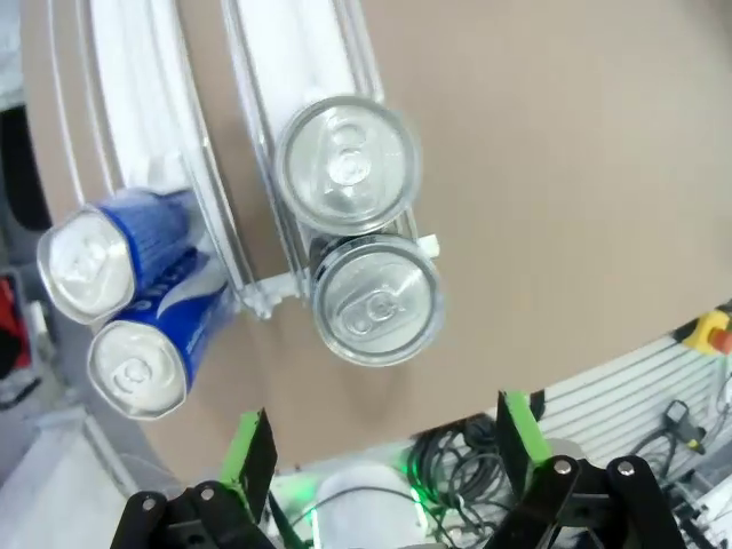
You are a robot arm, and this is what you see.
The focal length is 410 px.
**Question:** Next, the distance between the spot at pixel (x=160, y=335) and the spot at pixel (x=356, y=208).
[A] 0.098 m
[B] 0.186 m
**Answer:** A

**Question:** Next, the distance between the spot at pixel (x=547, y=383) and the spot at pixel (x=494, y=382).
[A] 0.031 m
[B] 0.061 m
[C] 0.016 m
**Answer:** B

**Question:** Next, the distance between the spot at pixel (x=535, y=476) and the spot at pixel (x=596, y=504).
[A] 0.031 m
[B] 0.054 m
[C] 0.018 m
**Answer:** C

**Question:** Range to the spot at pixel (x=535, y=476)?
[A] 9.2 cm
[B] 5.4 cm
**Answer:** A

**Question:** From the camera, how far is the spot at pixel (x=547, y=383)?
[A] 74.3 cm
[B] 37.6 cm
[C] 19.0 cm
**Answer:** B

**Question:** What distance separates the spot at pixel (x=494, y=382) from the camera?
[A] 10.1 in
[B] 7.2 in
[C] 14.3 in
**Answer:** C

